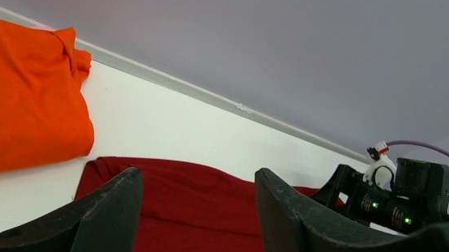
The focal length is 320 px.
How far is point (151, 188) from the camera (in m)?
0.457
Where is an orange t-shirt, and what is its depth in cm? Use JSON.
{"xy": [19, 112], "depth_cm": 36.4}
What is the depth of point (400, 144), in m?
0.882
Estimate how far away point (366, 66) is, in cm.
62.6
